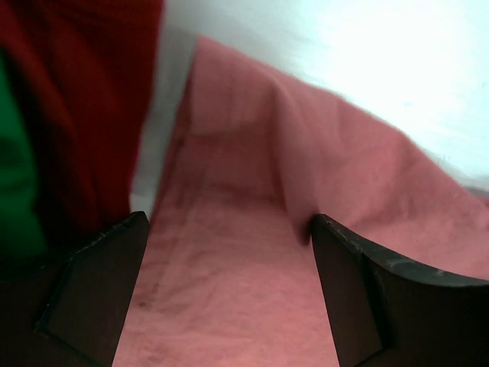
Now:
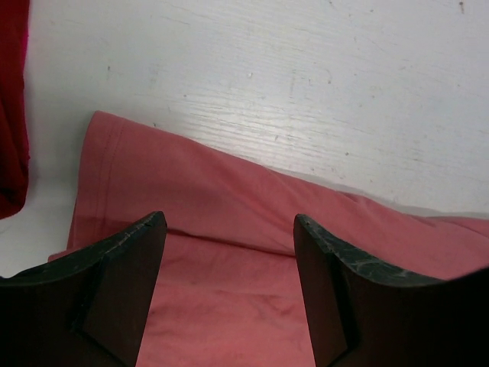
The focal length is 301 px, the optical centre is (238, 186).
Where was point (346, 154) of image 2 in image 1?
out of view
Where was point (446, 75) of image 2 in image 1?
out of view
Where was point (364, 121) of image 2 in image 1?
out of view
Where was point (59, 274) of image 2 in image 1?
on the gripper
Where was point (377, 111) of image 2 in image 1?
out of view
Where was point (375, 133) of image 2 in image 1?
out of view
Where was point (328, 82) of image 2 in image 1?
out of view
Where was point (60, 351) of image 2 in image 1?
on the gripper
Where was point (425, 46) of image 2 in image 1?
out of view
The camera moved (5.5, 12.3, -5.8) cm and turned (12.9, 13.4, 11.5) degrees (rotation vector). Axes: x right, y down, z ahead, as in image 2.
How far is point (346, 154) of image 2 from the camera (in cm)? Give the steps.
Match in image 1: out of view, so can't triangulate
Depth ≈ 26.3 cm
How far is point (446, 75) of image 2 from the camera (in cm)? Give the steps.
Match in image 1: out of view, so can't triangulate
Depth ≈ 26.9 cm
